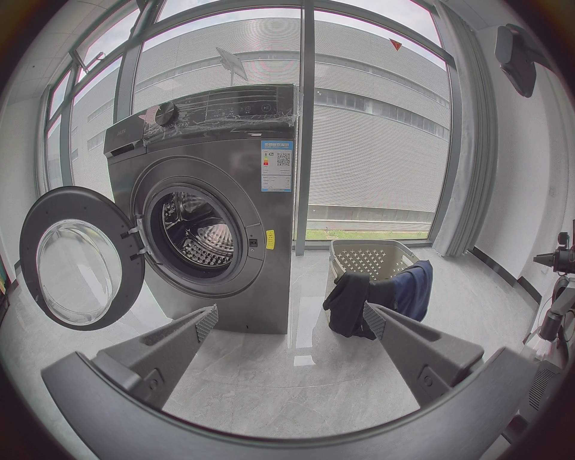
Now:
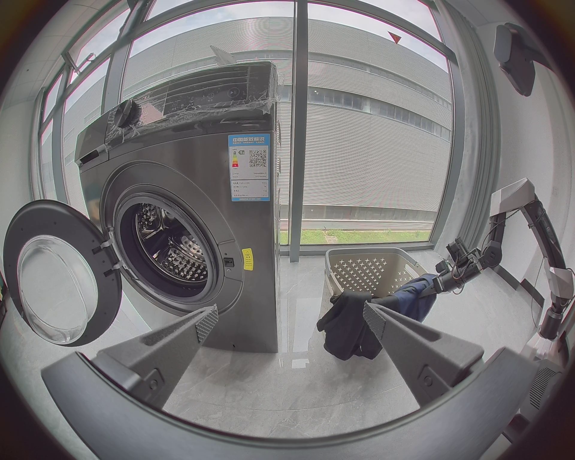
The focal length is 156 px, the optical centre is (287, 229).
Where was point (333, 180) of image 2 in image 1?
[336, 179]
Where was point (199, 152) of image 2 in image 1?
[236, 152]
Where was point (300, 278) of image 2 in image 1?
[305, 270]
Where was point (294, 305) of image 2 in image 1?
[300, 293]
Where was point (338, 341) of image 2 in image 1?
[341, 318]
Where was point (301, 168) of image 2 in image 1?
[307, 168]
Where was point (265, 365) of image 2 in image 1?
[275, 346]
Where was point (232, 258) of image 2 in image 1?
[256, 240]
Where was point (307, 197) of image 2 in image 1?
[311, 197]
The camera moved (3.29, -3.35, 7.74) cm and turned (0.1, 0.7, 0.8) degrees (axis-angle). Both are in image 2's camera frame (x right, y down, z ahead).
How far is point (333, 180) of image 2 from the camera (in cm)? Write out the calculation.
Match in image 1: (336, 179)
Lens distortion: small
With the camera's turn undone = (336, 179) rotated by (-0.1, -0.7, -0.8) degrees = (333, 179)
Parallax in y = 179 - 180 = -1 px, too small to triangulate
Depth by eye ≈ 102.7 cm
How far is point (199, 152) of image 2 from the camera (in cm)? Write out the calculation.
Match in image 1: (236, 152)
Lens distortion: too large to triangulate
Depth by eye ≈ 22.2 cm
